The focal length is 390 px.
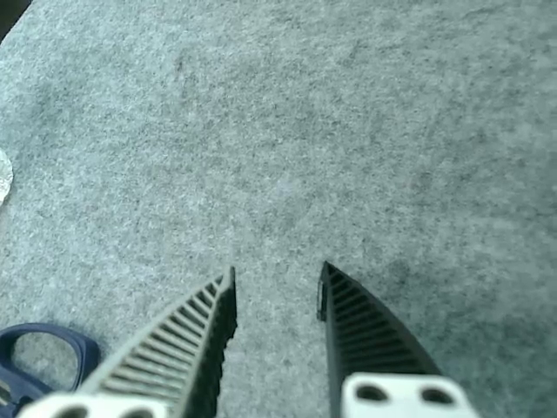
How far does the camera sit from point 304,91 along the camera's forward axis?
0.202 metres

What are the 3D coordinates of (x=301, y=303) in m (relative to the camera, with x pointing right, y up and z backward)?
(0.014, -0.042, -0.169)

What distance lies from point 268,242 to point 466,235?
0.269 ft

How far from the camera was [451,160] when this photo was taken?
16.7 cm

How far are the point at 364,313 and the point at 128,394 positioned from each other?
55mm

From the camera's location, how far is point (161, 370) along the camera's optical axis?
86 millimetres

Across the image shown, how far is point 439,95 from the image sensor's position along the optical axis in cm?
17.7

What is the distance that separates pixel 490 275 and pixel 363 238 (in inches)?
1.91

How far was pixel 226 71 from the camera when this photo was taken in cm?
22.4

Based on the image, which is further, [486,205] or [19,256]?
[19,256]

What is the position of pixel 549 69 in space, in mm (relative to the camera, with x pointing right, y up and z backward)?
(117, 57, -165)

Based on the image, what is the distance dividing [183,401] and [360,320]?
43 millimetres

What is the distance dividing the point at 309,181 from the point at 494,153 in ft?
0.253

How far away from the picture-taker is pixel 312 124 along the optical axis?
0.194 metres

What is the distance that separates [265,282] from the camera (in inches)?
6.95

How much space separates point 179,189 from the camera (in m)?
0.209

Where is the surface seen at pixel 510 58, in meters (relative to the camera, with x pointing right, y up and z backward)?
(0.104, 0.063, -0.172)

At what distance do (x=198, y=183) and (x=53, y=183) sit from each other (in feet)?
0.339

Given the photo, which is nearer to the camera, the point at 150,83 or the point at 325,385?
the point at 325,385

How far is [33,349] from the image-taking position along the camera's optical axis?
0.673ft

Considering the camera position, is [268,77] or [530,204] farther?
[268,77]
